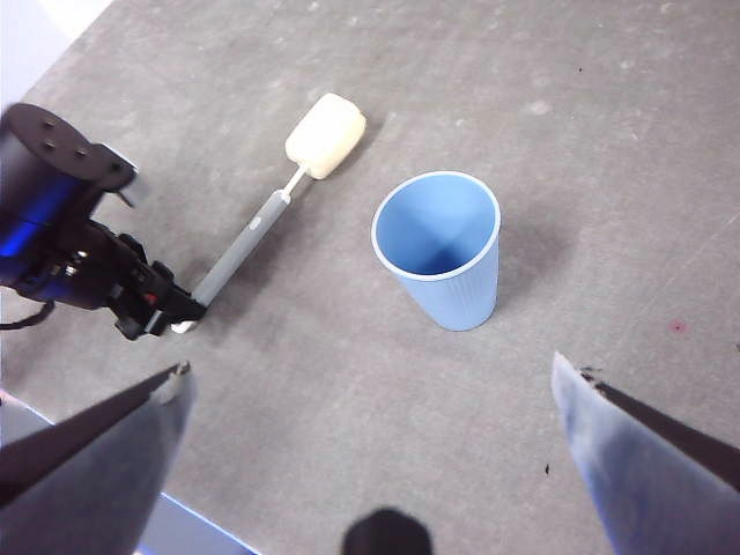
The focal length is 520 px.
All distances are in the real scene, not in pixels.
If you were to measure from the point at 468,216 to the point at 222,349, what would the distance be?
0.809 feet

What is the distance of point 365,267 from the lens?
0.462 metres

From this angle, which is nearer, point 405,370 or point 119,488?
point 119,488

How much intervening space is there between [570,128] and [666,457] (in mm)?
431

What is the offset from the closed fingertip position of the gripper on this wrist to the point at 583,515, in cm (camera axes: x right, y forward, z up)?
(12.5, 18.7, -12.1)

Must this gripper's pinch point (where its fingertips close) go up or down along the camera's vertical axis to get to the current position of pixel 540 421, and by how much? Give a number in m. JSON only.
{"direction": "down", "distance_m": 0.073}

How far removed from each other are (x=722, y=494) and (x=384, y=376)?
333 mm

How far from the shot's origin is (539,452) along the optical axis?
1.134 feet

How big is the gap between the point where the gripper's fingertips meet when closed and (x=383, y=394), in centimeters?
27.2

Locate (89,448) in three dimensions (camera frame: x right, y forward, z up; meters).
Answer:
(-0.048, 0.086, -0.028)

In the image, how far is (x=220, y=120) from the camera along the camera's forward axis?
627 mm

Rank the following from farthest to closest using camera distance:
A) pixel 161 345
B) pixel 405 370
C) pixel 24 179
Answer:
pixel 161 345 → pixel 405 370 → pixel 24 179

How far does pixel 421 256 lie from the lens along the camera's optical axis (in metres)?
0.405

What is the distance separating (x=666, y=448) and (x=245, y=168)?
539 mm

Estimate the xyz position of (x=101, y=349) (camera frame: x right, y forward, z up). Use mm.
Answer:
(-266, 501, -71)

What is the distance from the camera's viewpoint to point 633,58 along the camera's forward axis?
0.488 m

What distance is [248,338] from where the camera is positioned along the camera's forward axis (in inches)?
18.09

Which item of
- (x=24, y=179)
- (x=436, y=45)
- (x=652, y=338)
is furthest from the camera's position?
(x=436, y=45)

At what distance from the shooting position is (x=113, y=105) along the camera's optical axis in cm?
71.0

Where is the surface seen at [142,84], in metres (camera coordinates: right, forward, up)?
(-0.323, 0.716, 0.261)

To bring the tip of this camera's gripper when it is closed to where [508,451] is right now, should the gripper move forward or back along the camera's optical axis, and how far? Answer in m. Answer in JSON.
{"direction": "forward", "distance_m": 0.218}

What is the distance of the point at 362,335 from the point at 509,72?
311mm

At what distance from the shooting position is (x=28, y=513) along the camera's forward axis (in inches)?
2.88

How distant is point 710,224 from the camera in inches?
15.27

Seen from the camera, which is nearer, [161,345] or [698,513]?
[698,513]

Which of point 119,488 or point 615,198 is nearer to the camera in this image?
point 119,488

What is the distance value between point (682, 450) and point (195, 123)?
651 mm
